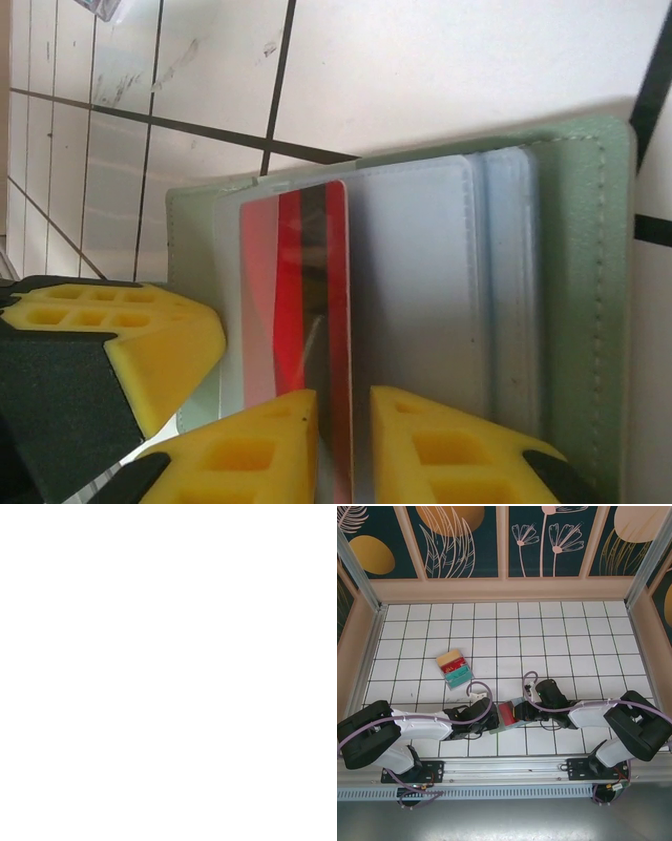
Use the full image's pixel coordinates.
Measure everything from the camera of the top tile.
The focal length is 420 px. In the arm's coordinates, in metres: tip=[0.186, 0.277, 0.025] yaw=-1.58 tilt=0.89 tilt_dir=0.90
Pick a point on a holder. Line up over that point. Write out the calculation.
Holder: at (588, 295)
Spot straight below the gripper: (344, 409)
Error right in the picture ≈ 0.047 m
Error up in the picture ≈ 0.026 m
Picture right, in the arm's axes = (cos(yaw), sin(yaw)) = (cos(-1.58), sin(-1.58)) = (-0.009, -1.000)
Picture up, in the arm's axes = (-sin(yaw), cos(yaw)) = (1.000, -0.009)
Move = error right · picture right + error up · picture up = 0.047 · (-0.009, -1.000) + 0.026 · (1.000, -0.009) = (0.026, -0.047) m
Target = tip + move = (0.186, 0.277) + (0.026, -0.047) = (0.212, 0.230) m
Length of the move = √(0.026² + (-0.047)²) = 0.054 m
Lined up before the move (within 0.02 m)? 0.054 ≥ 0.02, so no
